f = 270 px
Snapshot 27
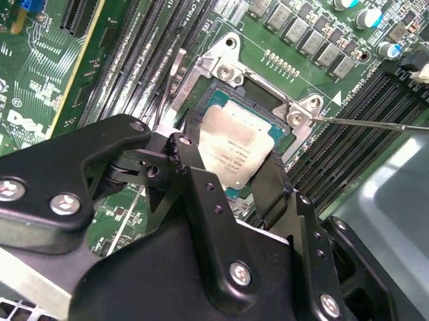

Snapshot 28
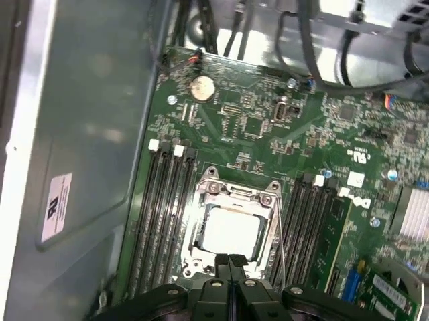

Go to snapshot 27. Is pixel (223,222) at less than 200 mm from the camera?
Yes
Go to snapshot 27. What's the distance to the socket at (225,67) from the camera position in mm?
135
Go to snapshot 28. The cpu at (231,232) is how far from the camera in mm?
228
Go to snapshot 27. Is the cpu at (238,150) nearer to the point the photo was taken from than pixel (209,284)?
No
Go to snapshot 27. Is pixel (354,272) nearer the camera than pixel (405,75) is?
Yes
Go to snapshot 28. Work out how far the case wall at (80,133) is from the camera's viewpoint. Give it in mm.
130
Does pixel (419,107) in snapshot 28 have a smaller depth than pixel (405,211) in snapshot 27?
No
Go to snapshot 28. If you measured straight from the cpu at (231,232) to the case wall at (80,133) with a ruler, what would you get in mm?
146
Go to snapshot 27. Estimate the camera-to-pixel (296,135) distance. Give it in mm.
155
